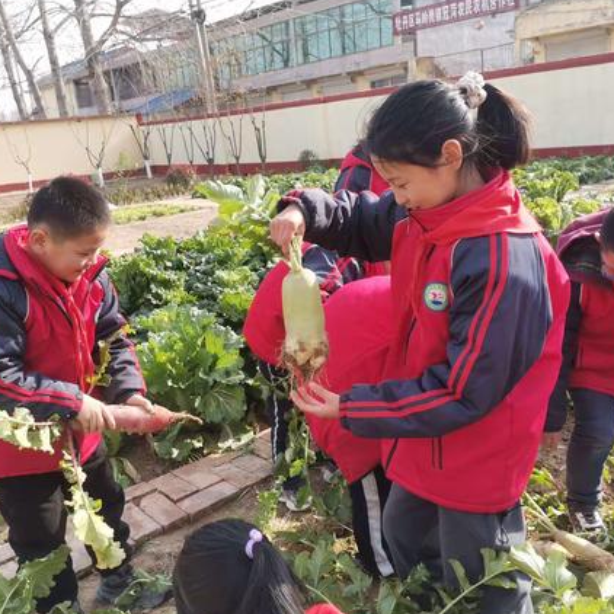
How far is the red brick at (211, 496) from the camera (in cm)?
325.4
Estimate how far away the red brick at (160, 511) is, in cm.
318.2
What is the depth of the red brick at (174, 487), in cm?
339.9
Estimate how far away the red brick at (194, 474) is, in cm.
351.8
